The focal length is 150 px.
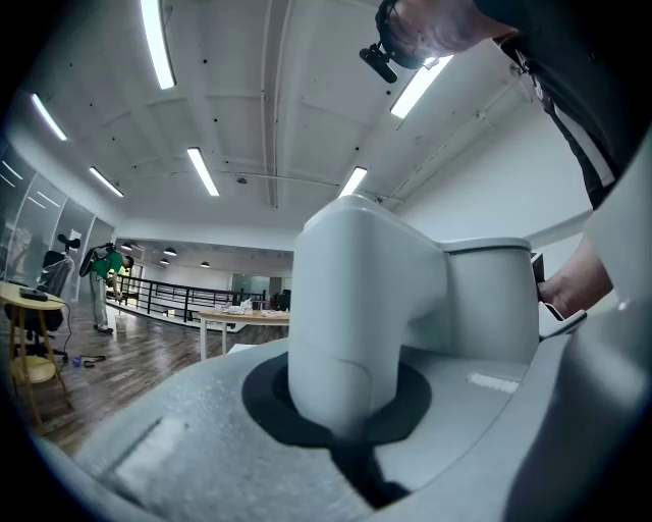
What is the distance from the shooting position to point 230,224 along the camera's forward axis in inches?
130.08

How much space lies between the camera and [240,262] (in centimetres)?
451.1

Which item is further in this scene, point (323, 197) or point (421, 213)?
point (323, 197)

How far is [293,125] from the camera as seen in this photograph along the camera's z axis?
1726mm

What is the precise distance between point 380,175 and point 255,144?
222.9cm

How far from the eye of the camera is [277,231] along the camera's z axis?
3.58m

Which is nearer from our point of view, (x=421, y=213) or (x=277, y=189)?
(x=421, y=213)

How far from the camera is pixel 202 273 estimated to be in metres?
4.14

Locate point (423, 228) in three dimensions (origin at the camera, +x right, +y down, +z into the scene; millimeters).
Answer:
(1680, -525, 2440)

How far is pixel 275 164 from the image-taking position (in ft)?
7.67

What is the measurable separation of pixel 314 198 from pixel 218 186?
87.29 inches

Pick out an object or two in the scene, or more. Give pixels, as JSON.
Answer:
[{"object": "thick white handle", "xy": [357, 307]}]

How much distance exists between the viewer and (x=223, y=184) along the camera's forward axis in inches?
110.27

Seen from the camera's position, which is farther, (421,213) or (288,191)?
(288,191)

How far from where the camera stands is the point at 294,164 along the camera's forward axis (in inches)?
96.98

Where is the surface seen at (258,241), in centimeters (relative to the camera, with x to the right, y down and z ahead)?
(-162.2, -40.7, 338.5)

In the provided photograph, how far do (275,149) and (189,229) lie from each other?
2.91 metres

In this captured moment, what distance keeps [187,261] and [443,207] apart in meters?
6.66
